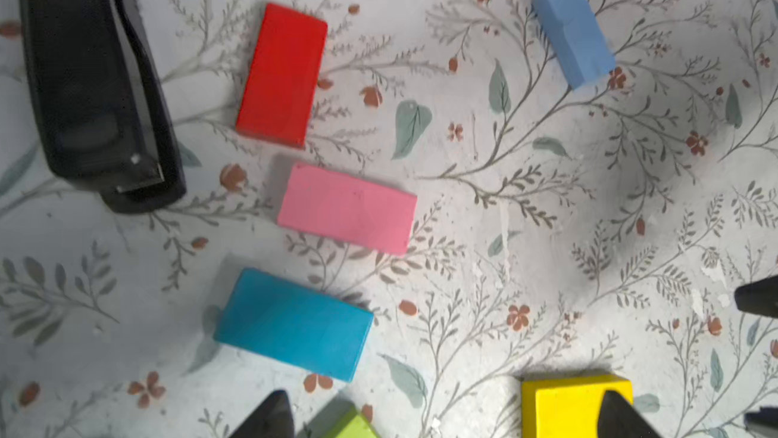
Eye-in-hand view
The pink block near (347, 207) is approximately 2.9 centimeters in width.
Of the pair the pink block near (347, 207) and the light blue block near (574, 32), the one farther out is the light blue block.
Seen from the camera, the black stapler near (88, 70) lies at a depth of 13.7 centimeters.
